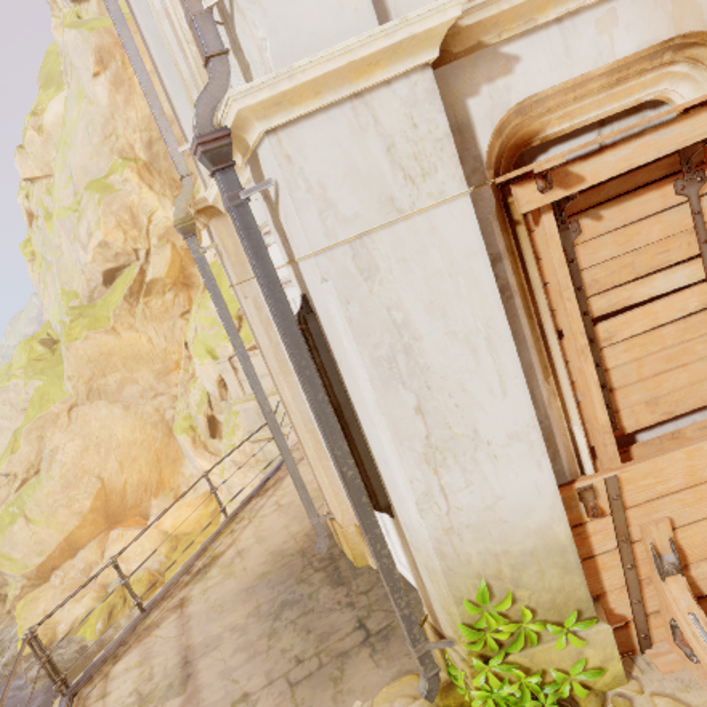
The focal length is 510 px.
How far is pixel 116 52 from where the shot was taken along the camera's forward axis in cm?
2216

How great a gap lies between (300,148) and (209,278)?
310 cm

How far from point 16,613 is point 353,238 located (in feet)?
97.5

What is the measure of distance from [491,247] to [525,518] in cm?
186

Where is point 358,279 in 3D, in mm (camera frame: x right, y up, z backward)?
(22, 443, -3175)

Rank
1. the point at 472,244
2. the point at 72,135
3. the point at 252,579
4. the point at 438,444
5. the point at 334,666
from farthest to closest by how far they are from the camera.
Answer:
the point at 72,135, the point at 252,579, the point at 334,666, the point at 438,444, the point at 472,244

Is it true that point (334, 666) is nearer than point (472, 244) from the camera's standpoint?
No

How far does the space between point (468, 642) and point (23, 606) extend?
28.4 m

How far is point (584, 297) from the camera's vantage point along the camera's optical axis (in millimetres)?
3709

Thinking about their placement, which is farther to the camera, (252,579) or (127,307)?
(127,307)

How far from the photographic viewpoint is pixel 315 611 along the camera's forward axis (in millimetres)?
5867

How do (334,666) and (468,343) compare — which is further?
(334,666)

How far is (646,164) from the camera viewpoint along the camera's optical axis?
3.58m

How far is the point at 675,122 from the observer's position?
10.8 ft

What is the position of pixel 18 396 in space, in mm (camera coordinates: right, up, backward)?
(-17665, -2321, -26137)

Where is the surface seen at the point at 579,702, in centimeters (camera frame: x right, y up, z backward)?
(168, -261, -376)

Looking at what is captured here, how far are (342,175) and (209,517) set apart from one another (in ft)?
85.1

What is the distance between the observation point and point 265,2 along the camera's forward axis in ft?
9.73

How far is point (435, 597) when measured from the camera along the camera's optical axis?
3.87 meters

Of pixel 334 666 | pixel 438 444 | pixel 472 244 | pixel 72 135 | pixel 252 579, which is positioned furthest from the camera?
pixel 72 135

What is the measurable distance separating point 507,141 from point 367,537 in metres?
2.86

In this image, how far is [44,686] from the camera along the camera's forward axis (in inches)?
822

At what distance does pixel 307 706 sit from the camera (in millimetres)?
4623
